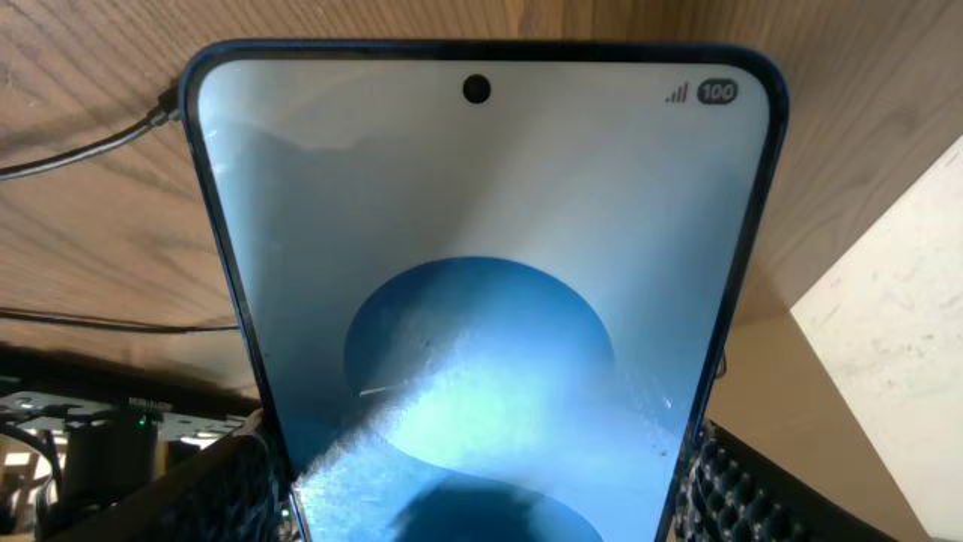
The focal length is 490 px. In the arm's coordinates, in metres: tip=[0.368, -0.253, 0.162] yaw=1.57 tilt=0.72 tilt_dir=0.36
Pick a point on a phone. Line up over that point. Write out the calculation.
Phone: pixel (486, 197)
Spot straight below the gripper: (480, 444)
Error right in the image: about 0.010 m
Error up in the image: about 0.040 m
Image right, in the arm's axes = (cos(yaw), sin(yaw)) = (cos(1.57), sin(1.57)) = (0.001, 1.000)
Image up, in the arm's axes = (-sin(yaw), cos(yaw)) = (-1.000, 0.001)
Move = error right * image right + error up * image up = 0.010 * (0.001, 1.000) + 0.040 * (-1.000, 0.001) = (-0.040, 0.010) m
Target = tip + move = (0.368, -0.253) + (-0.040, 0.010) = (0.328, -0.243) m
Length of the move = sqrt((-0.040)^2 + 0.010^2) = 0.041 m
Lined up before moving (within 0.02 m)? 0.041 >= 0.02, so no
